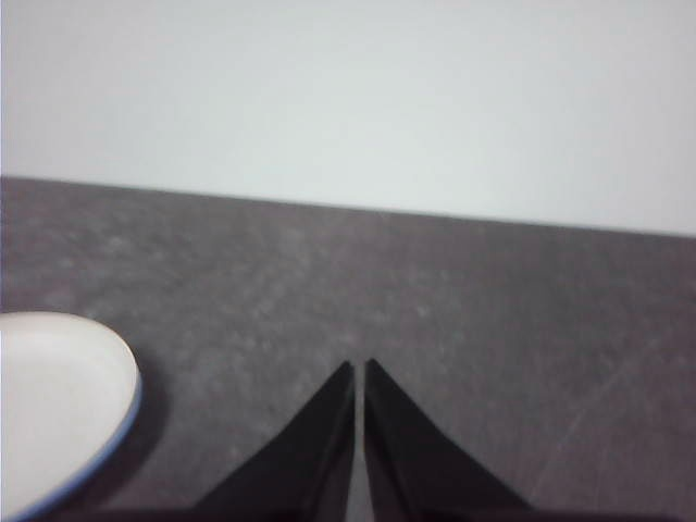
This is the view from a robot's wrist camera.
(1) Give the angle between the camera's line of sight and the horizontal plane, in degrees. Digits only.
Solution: 27
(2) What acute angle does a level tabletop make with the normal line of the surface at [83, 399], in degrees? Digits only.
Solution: 83
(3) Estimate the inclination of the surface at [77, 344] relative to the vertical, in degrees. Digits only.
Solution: 33
